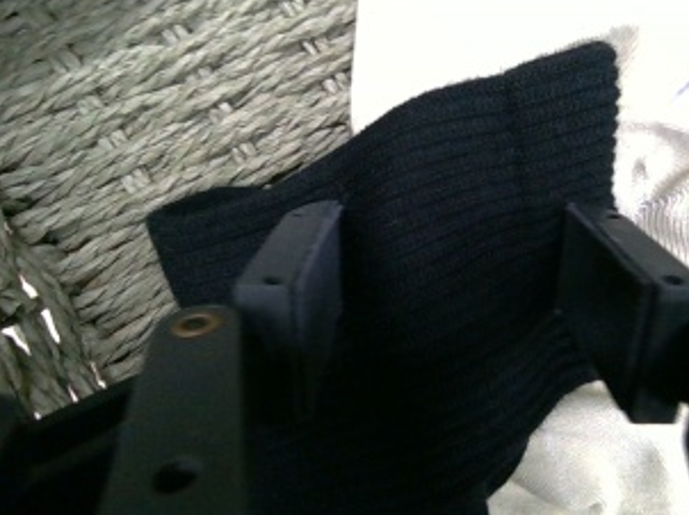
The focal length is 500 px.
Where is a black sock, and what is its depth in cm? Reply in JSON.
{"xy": [457, 176], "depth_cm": 8.7}
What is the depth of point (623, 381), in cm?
7.5
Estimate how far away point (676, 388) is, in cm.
7.4
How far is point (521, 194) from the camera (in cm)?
8.9
